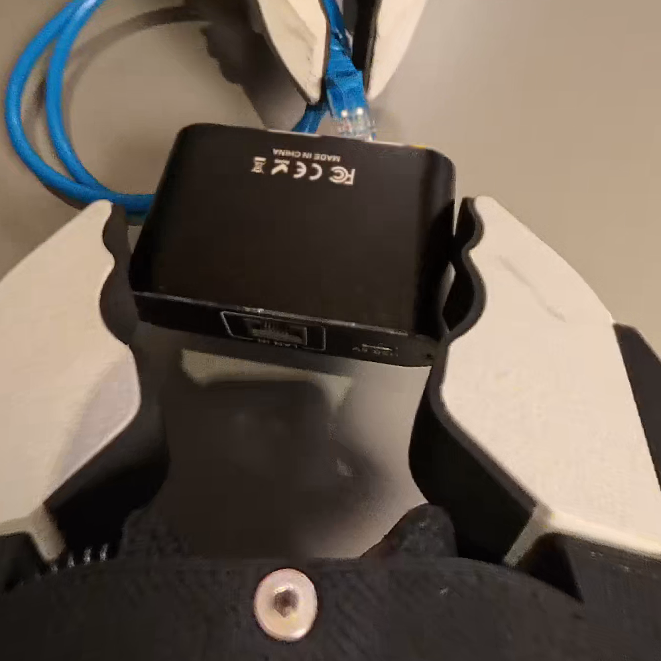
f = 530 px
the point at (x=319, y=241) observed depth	12.1 cm
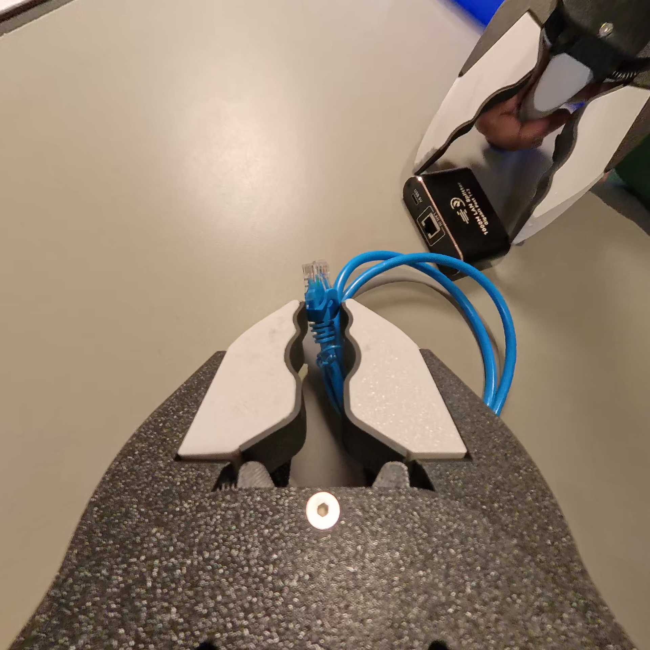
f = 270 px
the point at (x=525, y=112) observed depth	20.2 cm
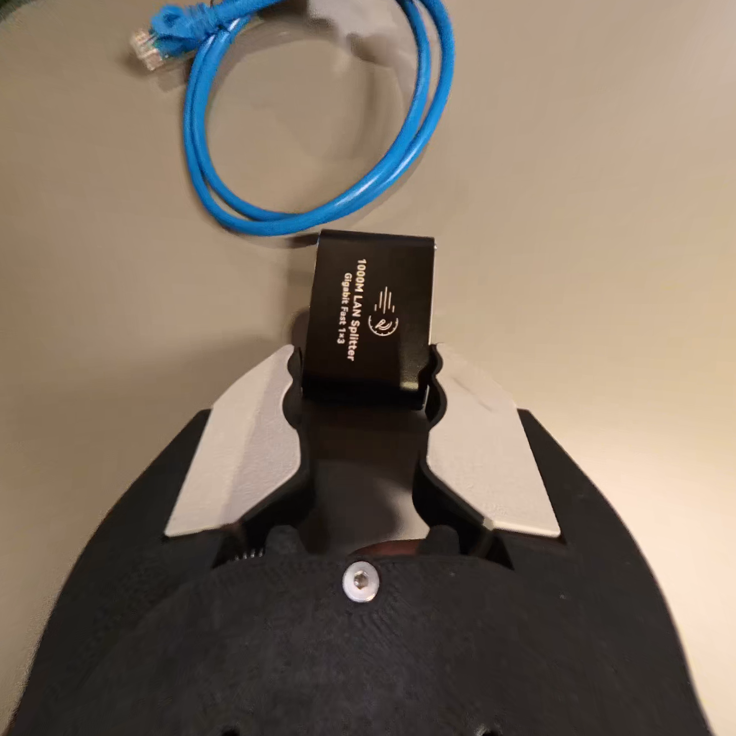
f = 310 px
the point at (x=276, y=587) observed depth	4.9 cm
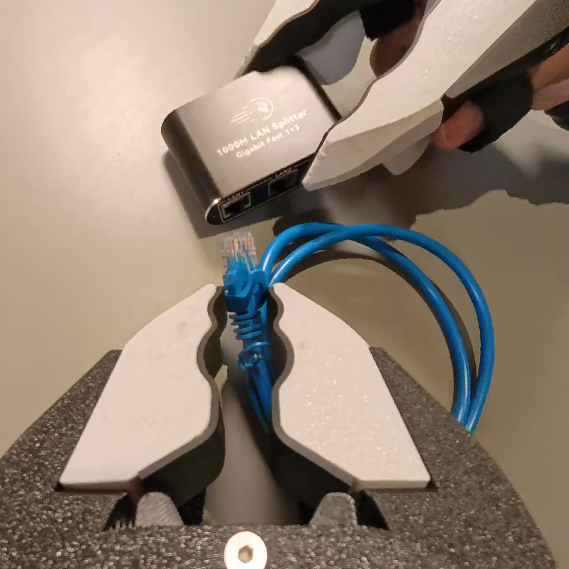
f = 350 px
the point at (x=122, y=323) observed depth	14.0 cm
